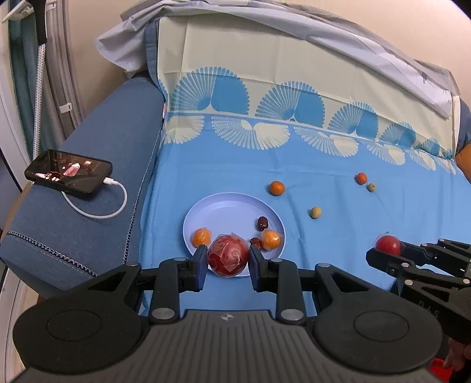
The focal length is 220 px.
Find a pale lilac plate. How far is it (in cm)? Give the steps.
Pixel: (226, 206)
Endpoints: (183, 221), (284, 227)
Size in the image = sqrt((284 - 183)**2 + (227 - 221)**2) = 101 px
Real size ~ 20.4 cm
Distance = focal length * real size / size in the image = 220 * 20.4 / 101 = 44.4 cm
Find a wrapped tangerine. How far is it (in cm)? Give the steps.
Pixel: (202, 236)
Endpoints: (192, 237), (211, 237)
Size in the image = 211 - 192 = 19 px
Real size ~ 3.6 cm
Distance = focal length * real size / size in the image = 220 * 3.6 / 19 = 41.7 cm
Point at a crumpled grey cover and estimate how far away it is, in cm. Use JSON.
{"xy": [294, 26], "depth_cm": 53.7}
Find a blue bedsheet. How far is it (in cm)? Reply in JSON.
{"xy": [338, 164], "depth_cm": 65.4}
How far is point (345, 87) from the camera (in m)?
0.687
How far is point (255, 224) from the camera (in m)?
0.458
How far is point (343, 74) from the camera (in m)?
0.656
